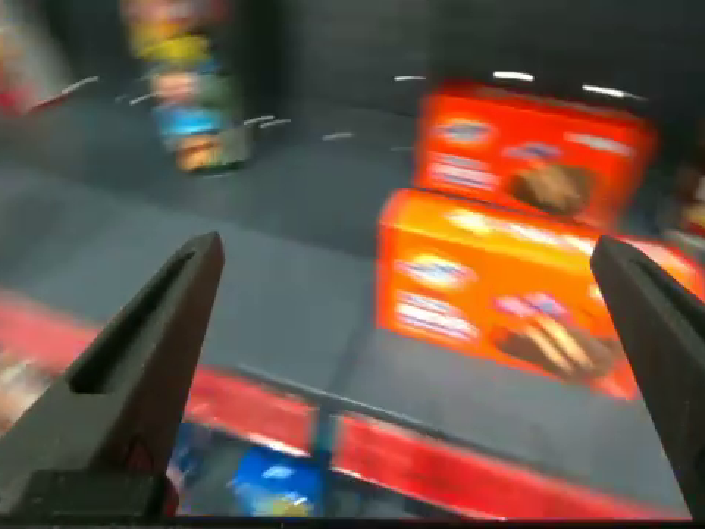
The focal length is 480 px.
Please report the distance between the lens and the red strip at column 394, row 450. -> It's about 302 mm away.
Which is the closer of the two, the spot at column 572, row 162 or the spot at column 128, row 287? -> I'd say the spot at column 572, row 162.
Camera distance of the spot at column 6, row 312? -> Its depth is about 381 mm.
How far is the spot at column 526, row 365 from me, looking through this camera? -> Close to 321 mm.
